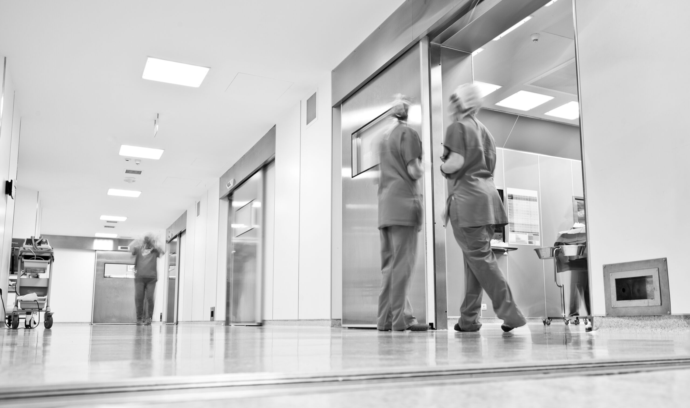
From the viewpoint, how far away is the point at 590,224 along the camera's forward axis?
3.29 m

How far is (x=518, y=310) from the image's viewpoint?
3.09 m

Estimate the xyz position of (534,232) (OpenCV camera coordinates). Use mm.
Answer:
(2481, 373, 7285)

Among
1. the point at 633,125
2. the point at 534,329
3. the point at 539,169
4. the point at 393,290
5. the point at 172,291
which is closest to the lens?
the point at 633,125

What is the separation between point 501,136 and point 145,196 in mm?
8890

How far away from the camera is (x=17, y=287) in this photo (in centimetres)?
898

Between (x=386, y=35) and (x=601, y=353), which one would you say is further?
(x=386, y=35)

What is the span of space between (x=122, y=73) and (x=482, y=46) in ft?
13.8

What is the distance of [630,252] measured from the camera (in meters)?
3.01

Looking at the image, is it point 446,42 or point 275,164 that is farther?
point 275,164

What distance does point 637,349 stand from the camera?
1532mm

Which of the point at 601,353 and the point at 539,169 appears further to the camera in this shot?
the point at 539,169

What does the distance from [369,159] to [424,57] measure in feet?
4.02

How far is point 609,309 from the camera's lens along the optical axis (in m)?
3.12

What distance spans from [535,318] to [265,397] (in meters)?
6.76

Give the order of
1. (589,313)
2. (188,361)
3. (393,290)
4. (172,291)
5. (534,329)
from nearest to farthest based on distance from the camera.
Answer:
1. (188,361)
2. (393,290)
3. (534,329)
4. (589,313)
5. (172,291)

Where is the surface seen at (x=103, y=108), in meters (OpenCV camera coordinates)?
(-3.39, -1.35, 7.82)

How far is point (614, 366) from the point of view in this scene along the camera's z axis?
44.7 inches

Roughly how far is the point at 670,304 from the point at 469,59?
3.00 meters

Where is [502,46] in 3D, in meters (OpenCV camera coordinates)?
(1.63, -1.63, 5.73)

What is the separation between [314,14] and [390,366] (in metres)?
4.86

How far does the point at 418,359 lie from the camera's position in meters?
1.20

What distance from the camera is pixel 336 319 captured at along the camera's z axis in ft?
19.7
